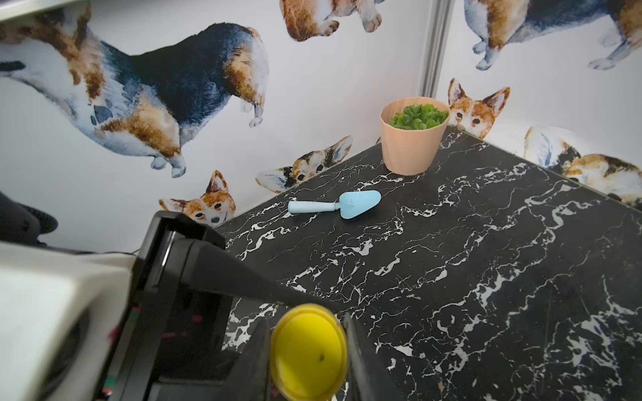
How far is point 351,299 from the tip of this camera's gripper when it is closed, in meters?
0.290

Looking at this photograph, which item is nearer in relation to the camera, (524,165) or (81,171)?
(81,171)

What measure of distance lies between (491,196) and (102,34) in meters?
0.692

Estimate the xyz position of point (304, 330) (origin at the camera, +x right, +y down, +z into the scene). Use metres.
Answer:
(-0.003, 0.045, 0.084)

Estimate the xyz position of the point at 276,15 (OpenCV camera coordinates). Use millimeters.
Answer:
(-63, -308, 395)

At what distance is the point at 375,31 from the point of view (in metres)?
0.489

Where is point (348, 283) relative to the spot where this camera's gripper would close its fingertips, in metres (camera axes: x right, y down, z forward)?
(0.061, 0.076, 0.285)

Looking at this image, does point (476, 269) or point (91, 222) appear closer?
point (476, 269)

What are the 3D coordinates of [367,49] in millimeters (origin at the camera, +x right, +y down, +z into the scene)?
(124, -321, 503)

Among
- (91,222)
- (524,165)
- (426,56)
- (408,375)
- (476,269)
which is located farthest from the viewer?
(426,56)

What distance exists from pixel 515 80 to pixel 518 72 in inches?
0.63

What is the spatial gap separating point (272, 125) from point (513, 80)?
526 mm

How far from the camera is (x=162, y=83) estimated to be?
0.376m

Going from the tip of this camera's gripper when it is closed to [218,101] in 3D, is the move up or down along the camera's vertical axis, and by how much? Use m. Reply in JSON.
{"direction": "up", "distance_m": 0.231}

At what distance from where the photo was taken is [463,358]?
29.0 centimetres

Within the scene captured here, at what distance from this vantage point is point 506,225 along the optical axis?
1.296 ft

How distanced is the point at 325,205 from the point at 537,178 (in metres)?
0.425

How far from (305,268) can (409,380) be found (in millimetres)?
211

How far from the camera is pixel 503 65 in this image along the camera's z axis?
1.574 feet

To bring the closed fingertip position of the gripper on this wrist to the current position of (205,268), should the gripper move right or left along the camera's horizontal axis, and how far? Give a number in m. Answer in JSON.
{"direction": "left", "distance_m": 0.050}

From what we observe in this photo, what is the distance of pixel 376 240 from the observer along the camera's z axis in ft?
1.385

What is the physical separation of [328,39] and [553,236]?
0.519 metres

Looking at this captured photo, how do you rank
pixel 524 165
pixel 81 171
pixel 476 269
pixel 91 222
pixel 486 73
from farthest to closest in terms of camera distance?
pixel 486 73, pixel 524 165, pixel 91 222, pixel 81 171, pixel 476 269

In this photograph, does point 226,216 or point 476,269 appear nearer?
point 476,269

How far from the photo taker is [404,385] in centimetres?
28.3

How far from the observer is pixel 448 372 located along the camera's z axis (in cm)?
28.4

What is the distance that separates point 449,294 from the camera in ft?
1.118
